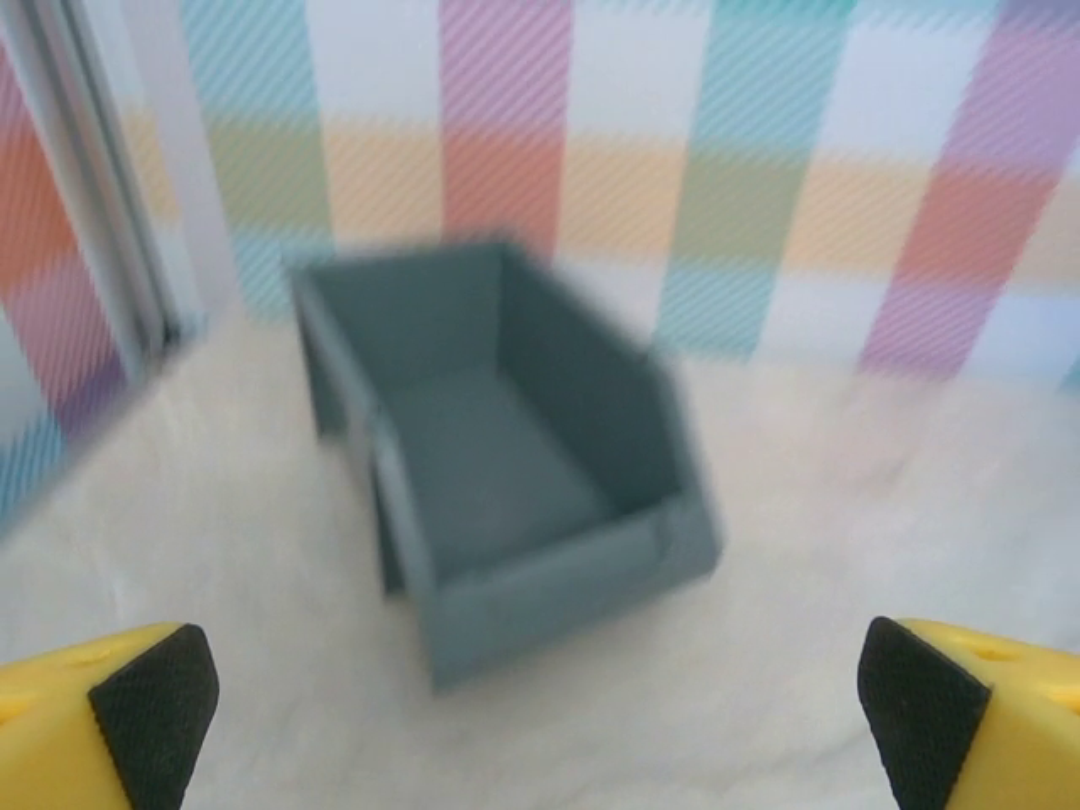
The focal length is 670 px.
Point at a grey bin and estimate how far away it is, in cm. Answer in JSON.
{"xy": [515, 437], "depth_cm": 45.3}
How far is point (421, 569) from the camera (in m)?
0.267
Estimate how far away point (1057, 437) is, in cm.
49.4
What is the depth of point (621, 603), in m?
0.311
